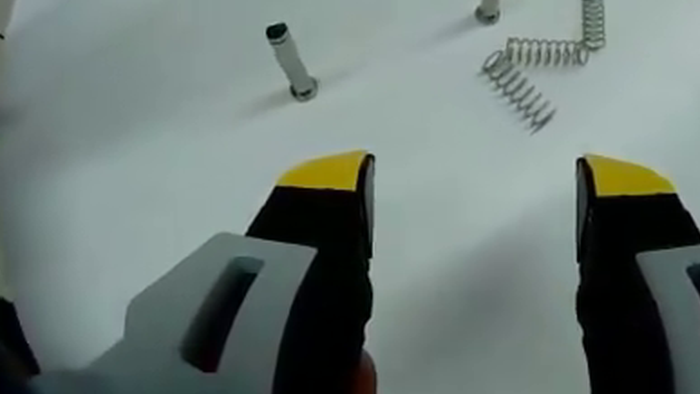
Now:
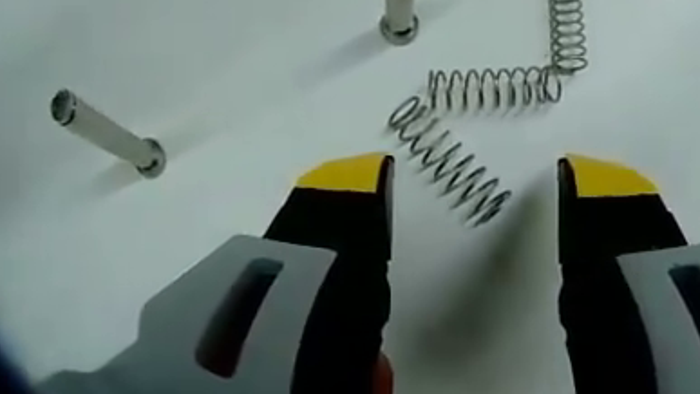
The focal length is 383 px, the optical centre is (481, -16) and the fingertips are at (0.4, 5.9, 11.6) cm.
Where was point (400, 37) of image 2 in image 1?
[488, 20]
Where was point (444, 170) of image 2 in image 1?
[516, 95]
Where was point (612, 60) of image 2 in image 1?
[626, 48]
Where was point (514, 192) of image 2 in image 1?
[558, 111]
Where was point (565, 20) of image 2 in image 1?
[592, 17]
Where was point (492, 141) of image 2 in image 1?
[546, 82]
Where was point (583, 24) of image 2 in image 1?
[604, 21]
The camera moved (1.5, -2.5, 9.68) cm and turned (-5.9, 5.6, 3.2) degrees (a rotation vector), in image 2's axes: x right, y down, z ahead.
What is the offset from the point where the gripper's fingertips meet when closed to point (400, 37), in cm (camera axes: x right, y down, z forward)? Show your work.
In image 1: (488, 20)
Lens distortion: small
Without the rotation = (488, 20) rotated by (5.9, -5.6, -3.2) degrees = (451, -19)
Shift in y = -19 - 37 = -56 px
Pixels from centre = -19 - (-16) = -3 px
Depth = (focal length · move down - pixels from centre · move ahead) / shift = (383 · (-2.5) - (-3) · 9.68) / (-56) = (-957.5 - (-29.04)) / (-56) = -928.46 / (-56) = 16.6 cm
Right of the camera = (x - centre x) · depth / focal length = (400 - 481) · 16.6 / 383 = -3.5 cm
Down from the camera = (y - centre y) · depth / focal length = (37 - (-16)) · 16.6 / 383 = 2.3 cm
Offset = (right, down, depth) - fingertips = (-3.5, 2.3, 16.6) - (0.4, 5.9, 11.6) = (-3.9, -3.6, 5.0) cm
Would the fingertips close on that exact spot? no
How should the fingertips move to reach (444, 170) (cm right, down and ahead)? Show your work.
In image 1: (516, 95)
Lens distortion: too large to triangulate
Estimated depth ≈ 12.7 cm
Right of the camera ≈ -1.4 cm
Down from the camera ≈ 6.8 cm
Offset = (right, down, depth) - fingertips = (-1.4, 6.8, 12.7) - (0.4, 5.9, 11.6) = (-1.8, 0.9, 1.1) cm
Would the fingertips close on that exact spot? maybe
